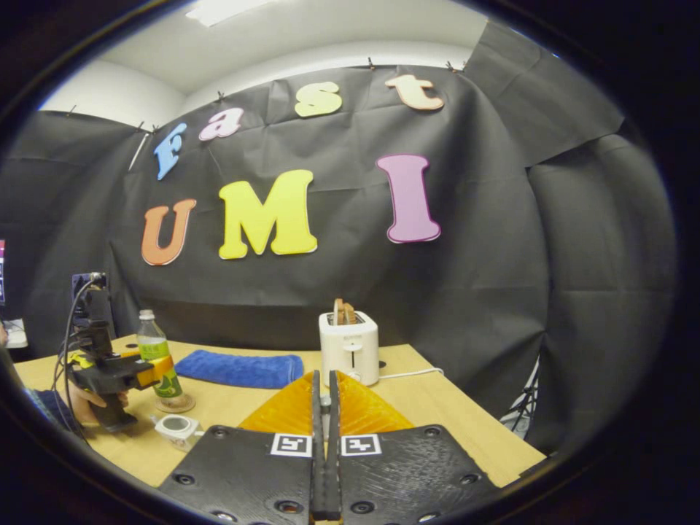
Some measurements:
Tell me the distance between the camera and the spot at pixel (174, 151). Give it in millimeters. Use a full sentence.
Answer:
Looking through the camera, the spot at pixel (174, 151) is about 773 mm away.
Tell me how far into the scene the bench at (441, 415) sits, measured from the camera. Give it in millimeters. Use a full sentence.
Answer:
From the viewpoint of this photo, the bench at (441, 415) is 286 mm away.
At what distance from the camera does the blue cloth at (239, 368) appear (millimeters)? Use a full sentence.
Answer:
The z-distance from the camera to the blue cloth at (239, 368) is 486 mm.
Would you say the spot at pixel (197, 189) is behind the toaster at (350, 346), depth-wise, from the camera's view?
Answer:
Yep
